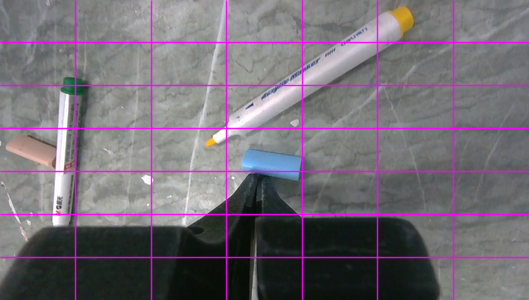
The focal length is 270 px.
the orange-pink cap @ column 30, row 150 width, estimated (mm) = 14
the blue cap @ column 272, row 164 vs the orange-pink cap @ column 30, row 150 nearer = blue cap
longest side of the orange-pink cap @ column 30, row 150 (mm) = 29
